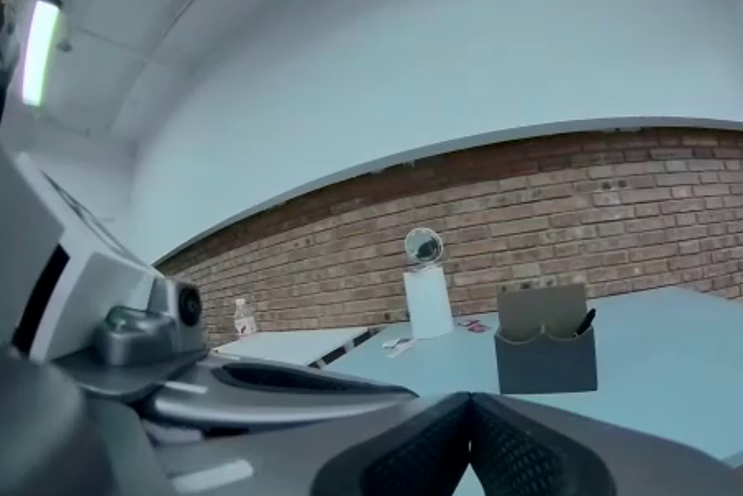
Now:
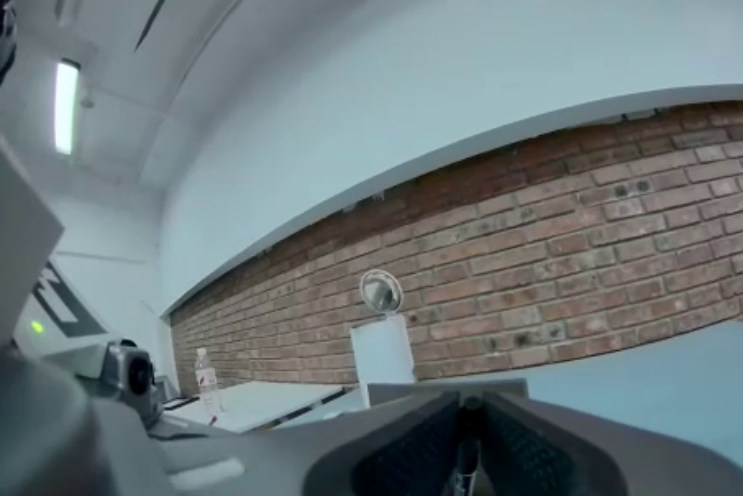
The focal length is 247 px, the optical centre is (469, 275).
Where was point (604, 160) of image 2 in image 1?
[597, 160]
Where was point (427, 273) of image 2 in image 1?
[453, 232]
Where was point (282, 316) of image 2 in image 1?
[299, 267]
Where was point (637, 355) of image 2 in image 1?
[606, 301]
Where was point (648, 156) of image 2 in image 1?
[629, 162]
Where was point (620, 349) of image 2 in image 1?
[595, 297]
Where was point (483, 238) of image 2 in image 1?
[501, 209]
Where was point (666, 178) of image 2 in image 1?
[640, 180]
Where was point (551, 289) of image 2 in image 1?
[550, 251]
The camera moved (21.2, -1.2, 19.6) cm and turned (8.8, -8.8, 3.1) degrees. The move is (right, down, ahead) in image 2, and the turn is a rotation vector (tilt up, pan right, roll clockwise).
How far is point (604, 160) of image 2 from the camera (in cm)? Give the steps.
Match in image 1: (597, 160)
Lens distortion: too large to triangulate
Depth by eye ~ 62.6 cm
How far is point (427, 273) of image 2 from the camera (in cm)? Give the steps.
Match in image 1: (453, 232)
Lens distortion: small
With the camera's turn undone = (453, 232) rotated by (-8.8, 8.8, -3.1) degrees = (490, 270)
Parallax in x = 490 - 427 = 63 px
Pixels from centre = 490 - 469 = 21 px
Depth = (focal length * move right - pixels from centre * move ahead) / parallax = (247 * 21.2 - 21 * 19.6) / 63 = (5236.4 - 411.6) / 63 = 4824.8 / 63 = 76.6 cm
